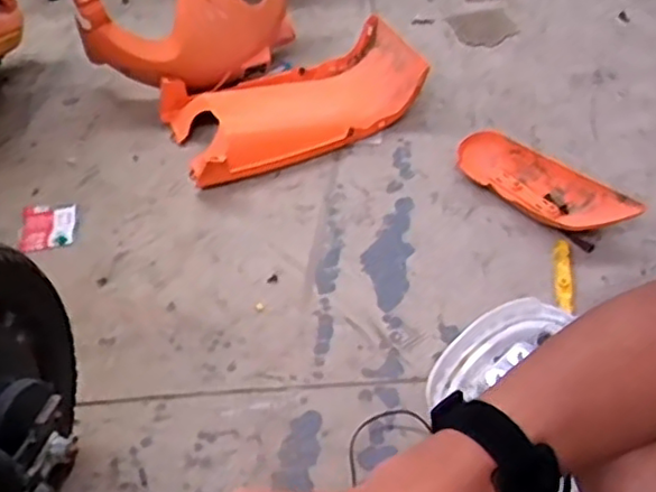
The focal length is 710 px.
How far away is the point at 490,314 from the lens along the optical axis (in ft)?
3.221

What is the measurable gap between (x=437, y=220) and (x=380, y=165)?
0.578 feet

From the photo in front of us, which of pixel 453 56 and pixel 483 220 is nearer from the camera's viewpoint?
pixel 483 220

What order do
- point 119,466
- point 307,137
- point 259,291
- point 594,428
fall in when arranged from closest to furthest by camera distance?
point 594,428
point 119,466
point 259,291
point 307,137

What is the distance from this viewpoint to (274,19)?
1.462 m

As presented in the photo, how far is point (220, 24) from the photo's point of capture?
1402 mm

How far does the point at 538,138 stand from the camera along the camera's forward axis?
1.340 m

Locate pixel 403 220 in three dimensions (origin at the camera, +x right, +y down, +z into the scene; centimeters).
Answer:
(12.6, -4.3, 117.5)

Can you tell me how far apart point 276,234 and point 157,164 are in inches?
12.34

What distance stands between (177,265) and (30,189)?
14.39 inches

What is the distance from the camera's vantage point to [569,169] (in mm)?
1184

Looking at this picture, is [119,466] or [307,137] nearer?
[119,466]

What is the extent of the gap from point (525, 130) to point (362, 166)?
0.341 meters

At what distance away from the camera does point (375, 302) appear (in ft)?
3.465

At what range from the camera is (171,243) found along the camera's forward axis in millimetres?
1165

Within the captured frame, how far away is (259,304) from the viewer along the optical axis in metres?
1.069

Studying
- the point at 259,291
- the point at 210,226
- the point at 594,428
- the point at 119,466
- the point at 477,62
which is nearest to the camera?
the point at 594,428

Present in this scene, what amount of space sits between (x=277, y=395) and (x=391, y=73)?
727 mm

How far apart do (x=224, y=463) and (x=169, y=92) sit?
789mm

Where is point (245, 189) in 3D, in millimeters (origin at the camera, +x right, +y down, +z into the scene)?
(-146, -99, 1274)

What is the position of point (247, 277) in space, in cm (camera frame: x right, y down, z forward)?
(-12.5, 5.0, 111.4)

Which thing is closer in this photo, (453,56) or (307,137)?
(307,137)

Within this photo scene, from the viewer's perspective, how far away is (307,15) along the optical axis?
6.224 feet
